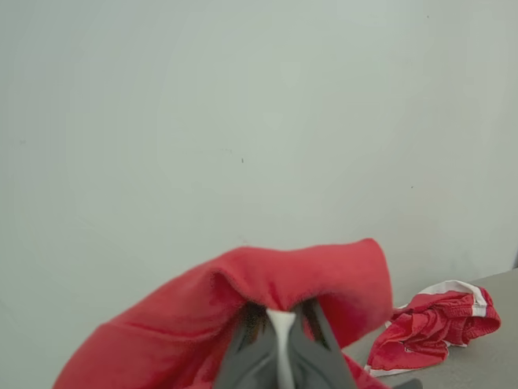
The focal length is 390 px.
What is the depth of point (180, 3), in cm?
56.1
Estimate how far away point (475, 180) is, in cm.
121.9
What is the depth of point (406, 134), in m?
0.956
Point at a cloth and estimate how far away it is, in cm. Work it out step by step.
Location: (448, 316)
Endpoints: (409, 301), (443, 360)
Size in pixels = √((443 − 409)² + (360 − 301)²) = 68 px
Real size ≈ 9.8 cm
Depth = focal length × real size ÷ size in pixels = 390 × 9.8 ÷ 68 = 56.2 cm
